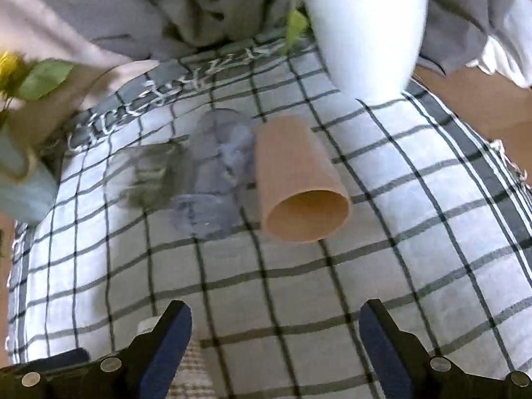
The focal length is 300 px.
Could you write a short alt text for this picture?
A robot gripper reaches over a checked cloth with a tan cup and clear items lying on it.

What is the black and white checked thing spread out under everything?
A checked cloth

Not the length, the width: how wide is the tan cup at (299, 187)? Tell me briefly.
Roughly 6.5 cm.

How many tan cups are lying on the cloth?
There is one tan cup.

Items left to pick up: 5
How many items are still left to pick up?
5 items

